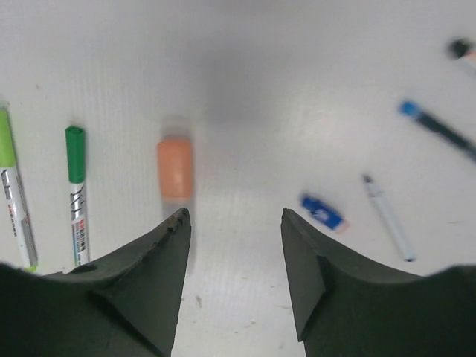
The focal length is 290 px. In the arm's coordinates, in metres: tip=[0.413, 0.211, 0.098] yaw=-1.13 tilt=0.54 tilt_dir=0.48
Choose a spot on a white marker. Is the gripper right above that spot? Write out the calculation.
White marker: pixel (375, 193)
Where the gripper would land: (239, 170)
Error right in the picture: about 0.105 m
Error up in the picture: about -0.016 m
Picture right, in the arm's axes = (cos(yaw), sin(yaw)) = (cos(-1.13), sin(-1.13)) = (0.427, -0.904)
Picture up, in the arm's axes = (-sin(yaw), cos(yaw)) = (0.904, 0.427)
Move = error right * picture right + error up * picture up = 0.105 * (0.427, -0.904) + (-0.016) * (0.904, 0.427) = (0.030, -0.102) m
New position = tip + move = (0.413, 0.211) + (0.030, -0.102) = (0.443, 0.109) m
Length of the move = sqrt(0.030^2 + (-0.102)^2) = 0.106 m
Lined up (within 0.02 m)? 0.106 >= 0.02, so no
